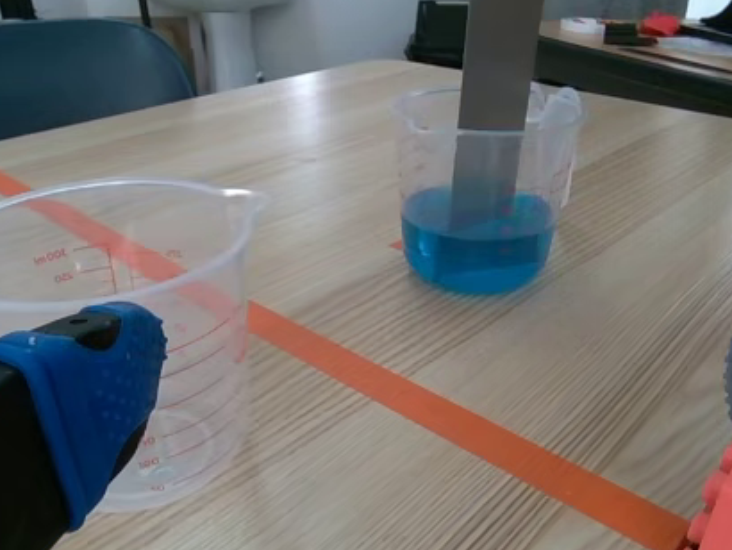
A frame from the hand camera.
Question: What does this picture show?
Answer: It shows clear plastic measuring beakers on a wooden table, one of them holding blue liquid with a flat grey strip dipping into it.

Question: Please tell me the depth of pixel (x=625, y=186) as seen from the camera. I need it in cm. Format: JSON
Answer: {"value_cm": 50.9}

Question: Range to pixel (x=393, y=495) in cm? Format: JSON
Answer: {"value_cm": 23.3}

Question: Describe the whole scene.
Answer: A light wood-grain table has an orange strip running diagonally across it, with an empty clear beaker on the left and another containing blue liquid farther back. A flat grey piece reaches down into the blue liquid, and a blue and black gripper finger is at the lower left with a red part at the lower right. Behind the table are a dark blue chair, a white pedestal and another table with some items on it.

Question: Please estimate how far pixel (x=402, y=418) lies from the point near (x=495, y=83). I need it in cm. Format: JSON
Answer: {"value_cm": 16.0}

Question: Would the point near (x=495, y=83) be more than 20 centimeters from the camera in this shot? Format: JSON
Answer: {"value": true}

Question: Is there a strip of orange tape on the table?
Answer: Yes, a strip of orange tape runs across the table.

